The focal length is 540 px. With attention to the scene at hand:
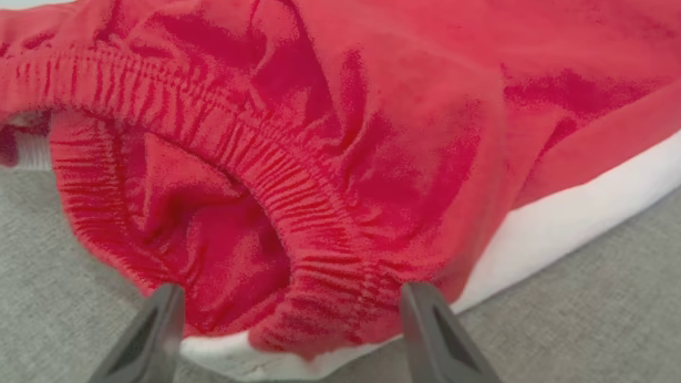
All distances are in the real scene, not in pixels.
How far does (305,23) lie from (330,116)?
0.092ft

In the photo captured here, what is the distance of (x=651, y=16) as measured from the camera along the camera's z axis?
20.9 cm

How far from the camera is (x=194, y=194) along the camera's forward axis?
0.147 metres

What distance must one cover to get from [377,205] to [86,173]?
8.2 centimetres

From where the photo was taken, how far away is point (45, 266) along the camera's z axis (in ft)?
0.528

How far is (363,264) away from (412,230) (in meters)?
0.017

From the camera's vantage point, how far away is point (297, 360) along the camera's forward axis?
12.2 cm

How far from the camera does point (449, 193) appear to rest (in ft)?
0.450

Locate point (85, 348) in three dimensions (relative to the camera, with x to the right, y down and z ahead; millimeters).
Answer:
(-70, 42, 136)

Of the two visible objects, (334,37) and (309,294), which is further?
(334,37)

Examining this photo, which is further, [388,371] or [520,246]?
[520,246]

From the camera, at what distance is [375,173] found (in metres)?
0.134

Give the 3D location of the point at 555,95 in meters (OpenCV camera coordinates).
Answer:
(0.069, -0.030, 0.189)

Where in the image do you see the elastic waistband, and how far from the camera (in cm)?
[241, 163], 13.8 cm

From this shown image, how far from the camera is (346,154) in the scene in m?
0.135

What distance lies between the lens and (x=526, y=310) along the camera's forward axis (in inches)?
5.77

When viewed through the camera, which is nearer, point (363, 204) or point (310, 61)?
point (363, 204)

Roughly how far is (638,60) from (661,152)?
3.8 cm
